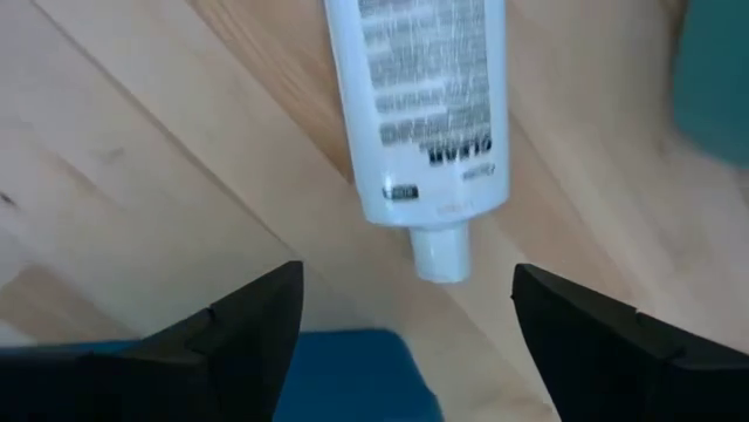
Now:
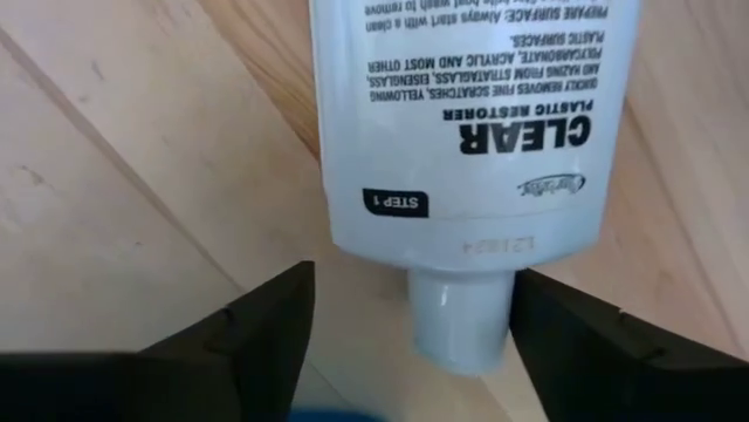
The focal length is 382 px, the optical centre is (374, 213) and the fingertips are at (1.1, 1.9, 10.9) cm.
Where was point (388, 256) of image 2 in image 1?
[398, 222]
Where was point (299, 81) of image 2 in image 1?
[324, 125]
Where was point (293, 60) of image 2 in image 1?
[320, 114]
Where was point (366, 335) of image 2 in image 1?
[382, 277]
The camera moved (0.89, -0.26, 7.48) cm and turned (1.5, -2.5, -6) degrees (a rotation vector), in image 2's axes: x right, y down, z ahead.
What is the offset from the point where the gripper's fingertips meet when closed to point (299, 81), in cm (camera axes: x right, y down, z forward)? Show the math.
In image 1: (324, 125)
Lens distortion: small
Corrected for the turn = (324, 125) rotated by (-1.5, 2.5, 6) degrees = (350, 132)
Disparity in x = 350 - 299 = 51 px
Pixels from centre = 350 - 374 = -24 px
Depth = (focal length * move right - pixels from centre * move ahead) / disparity = (382 * 0.89 - (-24) * 7.48) / 51 = (339.98 - (-179.52)) / 51 = 519.5 / 51 = 10.2 cm
Right of the camera = (x - centre x) * depth / focal length = (299 - 374) * 10.2 / 382 = -2.0 cm
Down from the camera = (y - centre y) * depth / focal length = (81 - 213) * 10.2 / 382 = -3.5 cm
From the fingertips = (right, down, depth) - fingertips = (-2.0, -3.5, 10.2) - (1.1, 1.9, 10.9) = (-3.1, -5.4, -0.7) cm
Would closing now pinch that exact spot? no
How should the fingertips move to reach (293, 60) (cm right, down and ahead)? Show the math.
In image 1: (320, 114)
Lens distortion: small
Corrected for the turn = (320, 114) rotated by (-1.5, 2.5, 6) degrees = (347, 121)
Disparity in y = 121 - 60 = 61 px
Pixels from centre = 121 - 213 = -92 px
Depth = (focal length * move down - pixels from centre * move ahead) / disparity = (382 * (-0.26) - (-92) * 7.48) / 61 = (-99.32 - (-688.16)) / 61 = 588.84 / 61 = 9.7 cm
Right of the camera = (x - centre x) * depth / focal length = (293 - 374) * 9.7 / 382 = -2.1 cm
Down from the camera = (y - centre y) * depth / focal length = (60 - 213) * 9.7 / 382 = -3.9 cm
From the fingertips = (right, down, depth) - fingertips = (-2.1, -3.9, 9.7) - (1.1, 1.9, 10.9) = (-3.2, -5.8, -1.2) cm
Would closing now pinch that exact spot? no
